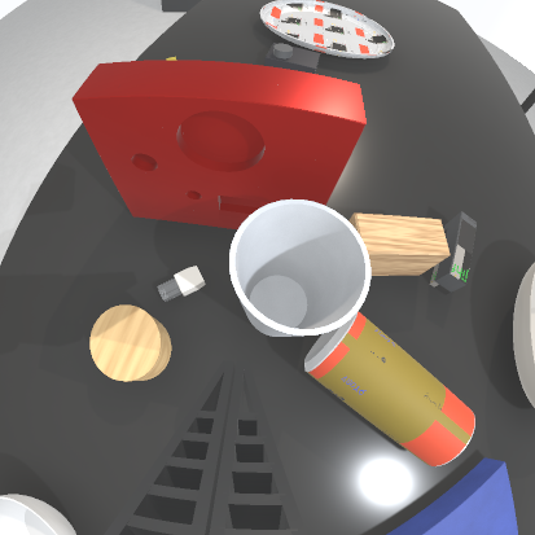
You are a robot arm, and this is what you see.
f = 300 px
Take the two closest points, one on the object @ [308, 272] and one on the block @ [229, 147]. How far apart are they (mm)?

22 mm

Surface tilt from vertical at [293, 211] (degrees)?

7 deg

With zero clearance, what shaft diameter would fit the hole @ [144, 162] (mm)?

18 mm

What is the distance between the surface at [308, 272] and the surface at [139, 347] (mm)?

124 mm

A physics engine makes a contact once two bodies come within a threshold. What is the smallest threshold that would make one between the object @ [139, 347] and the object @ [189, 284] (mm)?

15 mm

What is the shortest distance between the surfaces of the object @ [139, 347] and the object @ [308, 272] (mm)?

55 mm

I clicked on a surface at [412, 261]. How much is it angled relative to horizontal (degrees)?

90 deg

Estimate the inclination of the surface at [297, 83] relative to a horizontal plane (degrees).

0 deg

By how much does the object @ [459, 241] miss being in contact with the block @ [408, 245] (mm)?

13 mm

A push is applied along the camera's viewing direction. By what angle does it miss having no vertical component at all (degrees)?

69 deg

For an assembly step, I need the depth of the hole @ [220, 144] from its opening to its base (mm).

7 mm

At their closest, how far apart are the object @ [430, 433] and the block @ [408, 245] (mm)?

34 mm

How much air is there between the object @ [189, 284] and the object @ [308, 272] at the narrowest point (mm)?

31 mm

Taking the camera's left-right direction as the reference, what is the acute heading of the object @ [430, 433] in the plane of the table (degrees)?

40 deg

